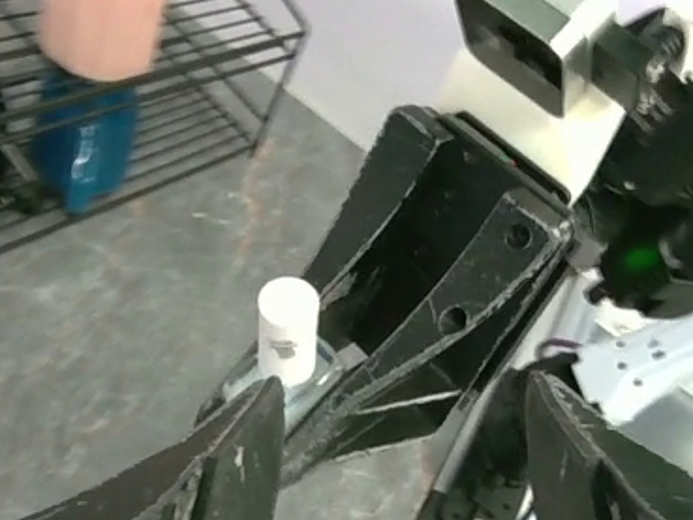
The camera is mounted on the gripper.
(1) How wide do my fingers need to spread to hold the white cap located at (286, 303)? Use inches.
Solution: 0.6 in
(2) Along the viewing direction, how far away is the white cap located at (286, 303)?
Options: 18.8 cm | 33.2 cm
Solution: 18.8 cm
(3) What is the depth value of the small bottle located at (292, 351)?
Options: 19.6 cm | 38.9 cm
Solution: 19.6 cm
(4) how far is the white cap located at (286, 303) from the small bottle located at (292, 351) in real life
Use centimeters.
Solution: 1.5 cm
